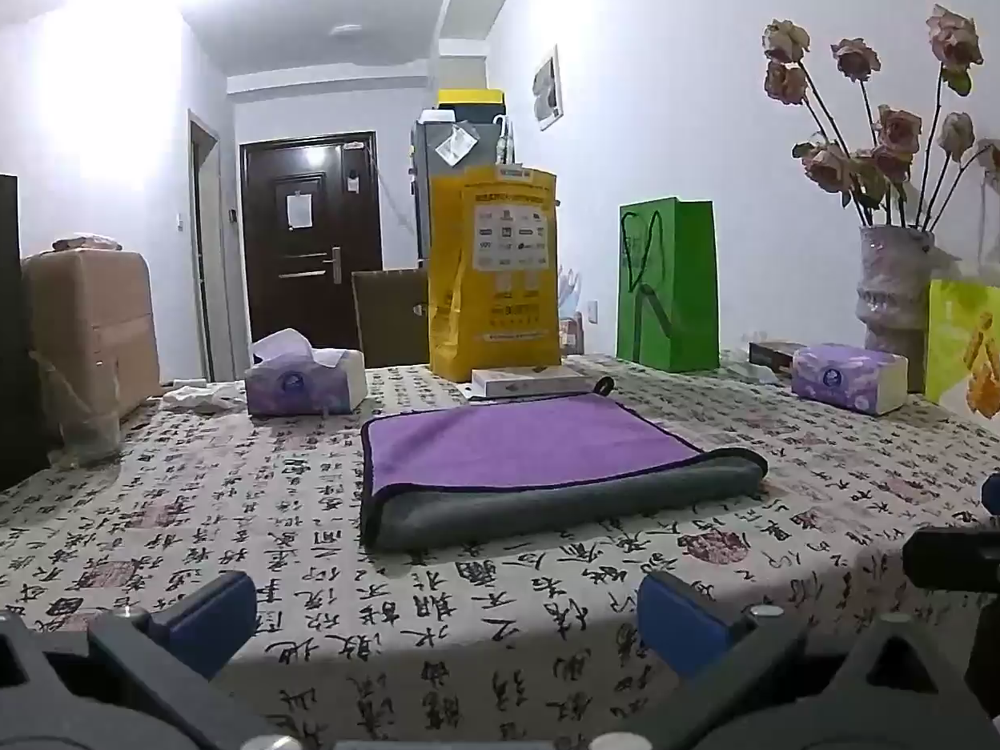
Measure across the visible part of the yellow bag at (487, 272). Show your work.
Physical size ≈ 19.4 cm
Endpoints: (428, 274), (557, 270)
Apparent size = √((557 - 428)² + (274 - 270)²) = 129 px
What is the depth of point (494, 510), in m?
0.365
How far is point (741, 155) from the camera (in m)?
1.157
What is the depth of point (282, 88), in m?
4.214
